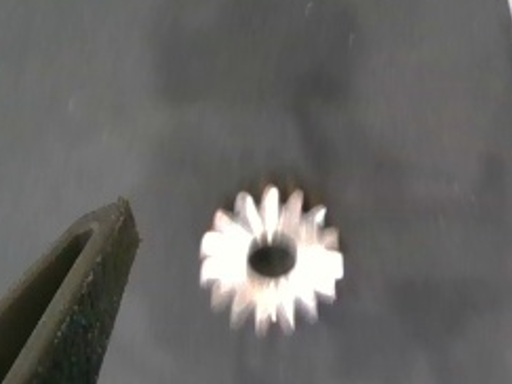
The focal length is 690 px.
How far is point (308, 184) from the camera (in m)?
0.223
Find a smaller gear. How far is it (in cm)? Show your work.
Pixel: (268, 245)
Opposite edges: (211, 291), (327, 228)
Apparent size = sqrt((327 - 211)^2 + (291 - 228)^2) = 132 px
Real size ≈ 4.0 cm
Distance = focal length * real size / apparent size = 690 * 4.0 / 132 = 20.9 cm
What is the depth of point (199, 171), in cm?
21.7
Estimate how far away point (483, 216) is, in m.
0.235
